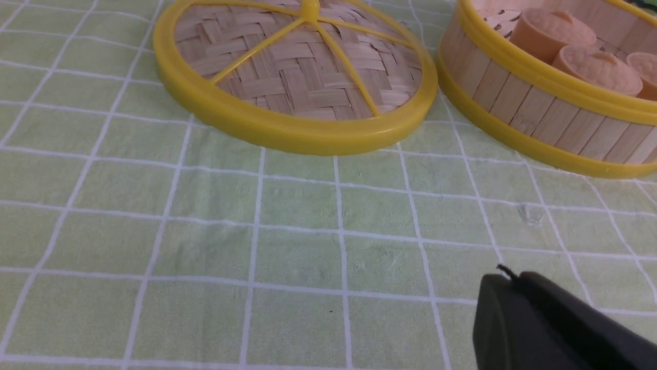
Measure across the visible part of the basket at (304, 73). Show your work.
Actual size ≈ 20.9 cm
Edges: (160, 77), (436, 77)
Size in pixels = 436 - 160 = 276 px
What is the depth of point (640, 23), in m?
0.433
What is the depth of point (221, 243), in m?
0.240
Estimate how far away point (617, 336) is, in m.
0.089
